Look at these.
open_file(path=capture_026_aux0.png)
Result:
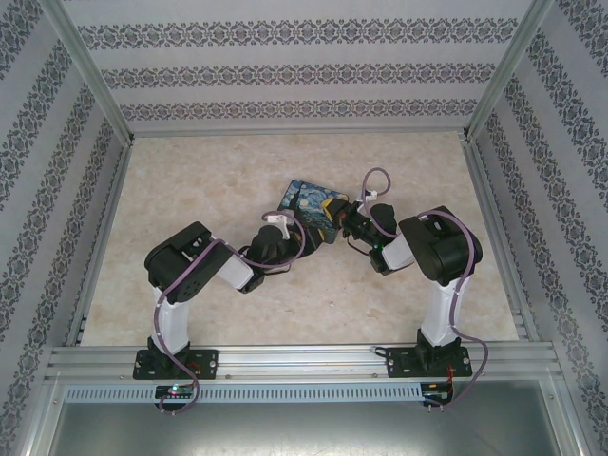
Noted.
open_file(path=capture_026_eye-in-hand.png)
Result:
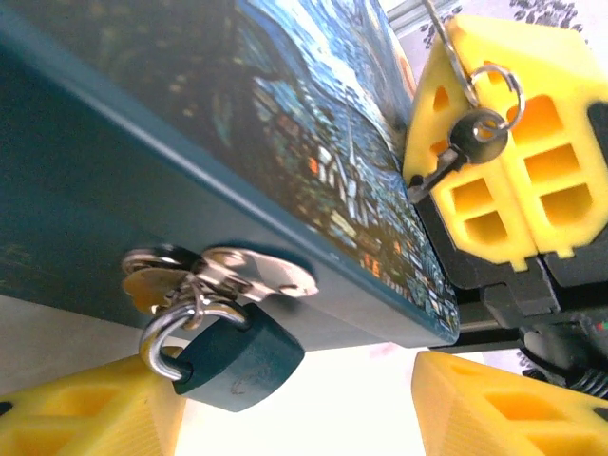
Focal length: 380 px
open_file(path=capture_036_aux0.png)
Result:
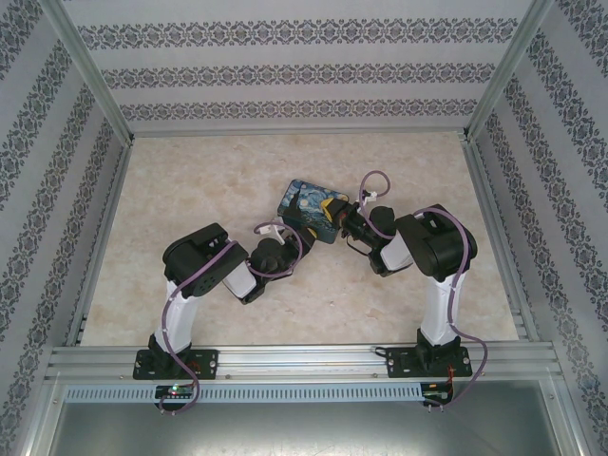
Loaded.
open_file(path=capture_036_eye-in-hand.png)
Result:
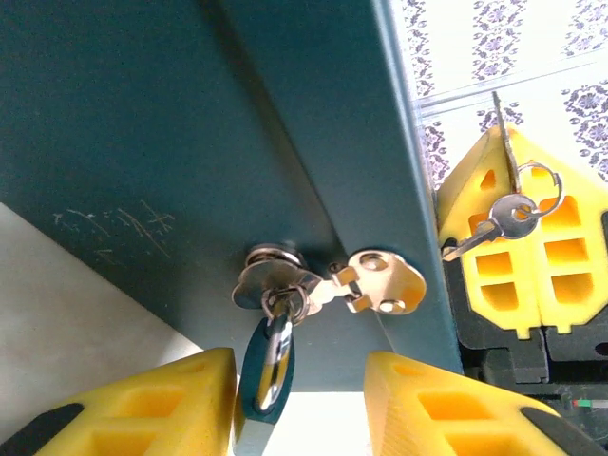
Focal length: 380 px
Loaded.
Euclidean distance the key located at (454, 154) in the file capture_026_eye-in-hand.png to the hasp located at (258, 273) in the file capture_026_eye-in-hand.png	6.5 centimetres
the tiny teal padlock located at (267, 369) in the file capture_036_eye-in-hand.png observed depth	7.5 centimetres
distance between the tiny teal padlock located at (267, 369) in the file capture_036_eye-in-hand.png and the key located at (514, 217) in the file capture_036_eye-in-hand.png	8.7 centimetres
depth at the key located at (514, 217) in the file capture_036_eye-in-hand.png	11.2 centimetres
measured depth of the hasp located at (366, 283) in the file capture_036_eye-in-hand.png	7.1 centimetres
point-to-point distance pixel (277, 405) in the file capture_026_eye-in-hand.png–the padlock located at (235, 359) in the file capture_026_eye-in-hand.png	8.4 centimetres
